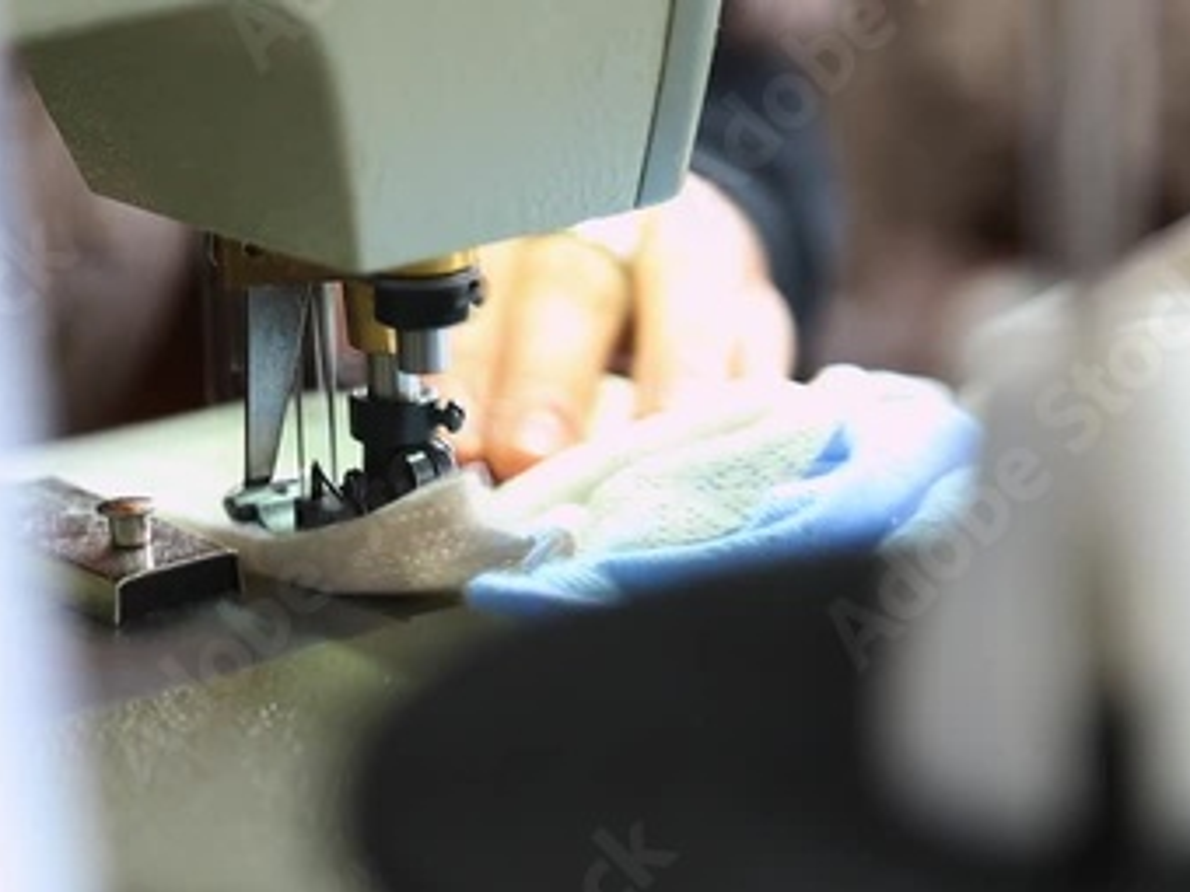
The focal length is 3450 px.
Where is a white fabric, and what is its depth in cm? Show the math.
Location: (582, 494)
Endpoints: (246, 564), (925, 383)
Apparent size = √((925 - 246)² + (564 - 383)²) = 703 px
Physical size ≈ 11.8 cm
Depth = focal length × physical size / apparent size = 3450 × 11.8 / 703 = 57.9 cm
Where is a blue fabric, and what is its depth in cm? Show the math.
Location: (785, 522)
Endpoints: (477, 606), (978, 446)
Apparent size = √((978 - 477)² + (606 - 446)²) = 526 px
Physical size ≈ 8.5 cm
Depth = focal length × physical size / apparent size = 3450 × 8.5 / 526 = 55.8 cm
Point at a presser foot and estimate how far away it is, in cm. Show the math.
Location: (362, 487)
Endpoints: (239, 522), (463, 418)
Apparent size = √((463 - 239)² + (522 - 418)²) = 247 px
Physical size ≈ 4.1 cm
Depth = focal length × physical size / apparent size = 3450 × 4.1 / 247 = 57.3 cm
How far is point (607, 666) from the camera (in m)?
0.48
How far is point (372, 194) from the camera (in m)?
0.48
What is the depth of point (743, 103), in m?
0.79
